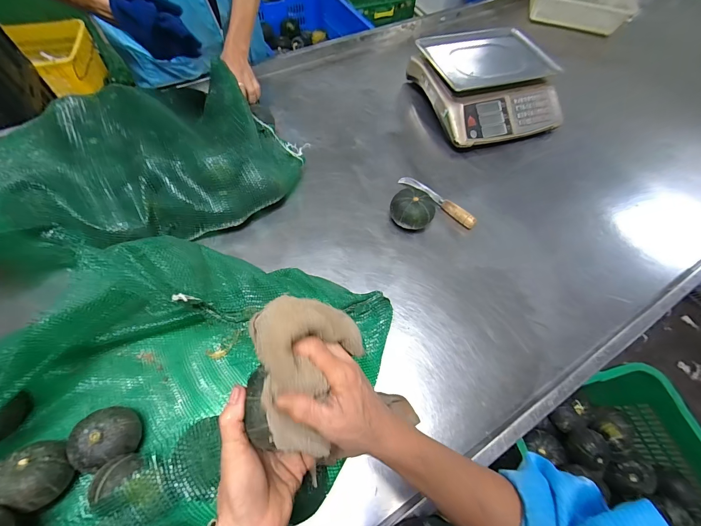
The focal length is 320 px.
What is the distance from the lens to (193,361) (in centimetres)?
53.8

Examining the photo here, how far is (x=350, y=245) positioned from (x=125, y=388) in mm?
465

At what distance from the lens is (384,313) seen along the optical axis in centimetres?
54.8

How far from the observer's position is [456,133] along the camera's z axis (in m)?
0.790

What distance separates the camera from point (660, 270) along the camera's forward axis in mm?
666

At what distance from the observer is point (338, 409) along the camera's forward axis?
0.277m

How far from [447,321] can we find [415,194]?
0.875 feet

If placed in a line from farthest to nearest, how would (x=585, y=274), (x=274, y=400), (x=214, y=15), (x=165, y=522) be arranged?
(x=214, y=15), (x=585, y=274), (x=165, y=522), (x=274, y=400)

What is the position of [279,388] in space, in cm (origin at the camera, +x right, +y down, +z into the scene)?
(-5.9, 10.5, 26.5)

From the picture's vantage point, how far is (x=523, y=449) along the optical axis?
26.69 inches

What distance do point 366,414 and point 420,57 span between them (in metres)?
0.915

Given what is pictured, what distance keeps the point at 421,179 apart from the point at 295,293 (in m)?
0.446

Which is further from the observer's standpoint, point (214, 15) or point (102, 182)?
point (214, 15)

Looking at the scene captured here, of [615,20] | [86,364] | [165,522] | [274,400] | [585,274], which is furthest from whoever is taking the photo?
[615,20]

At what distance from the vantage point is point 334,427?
0.268 m

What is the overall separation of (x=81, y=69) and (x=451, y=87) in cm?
200.5

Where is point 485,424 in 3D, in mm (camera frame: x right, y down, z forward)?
(222, 264, 520)

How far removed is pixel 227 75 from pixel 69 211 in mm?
424

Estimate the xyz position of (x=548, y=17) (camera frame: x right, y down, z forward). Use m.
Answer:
(0.698, -0.865, 1.116)

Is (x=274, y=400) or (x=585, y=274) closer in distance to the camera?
(x=274, y=400)

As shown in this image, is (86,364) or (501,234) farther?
(501,234)

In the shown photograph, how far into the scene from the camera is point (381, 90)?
35.92 inches

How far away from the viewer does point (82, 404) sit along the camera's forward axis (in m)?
0.497
